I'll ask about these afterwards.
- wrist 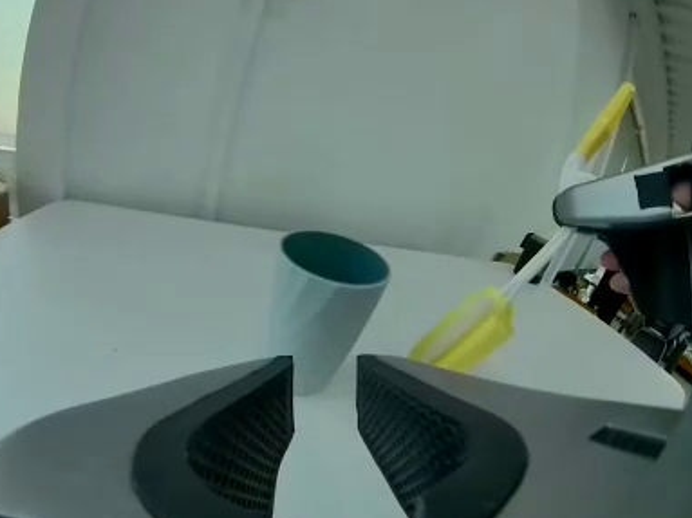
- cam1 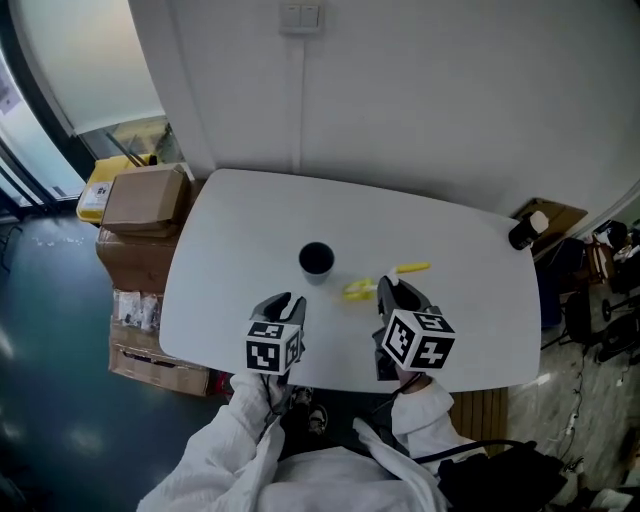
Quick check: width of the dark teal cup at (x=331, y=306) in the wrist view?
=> 2.4 in.
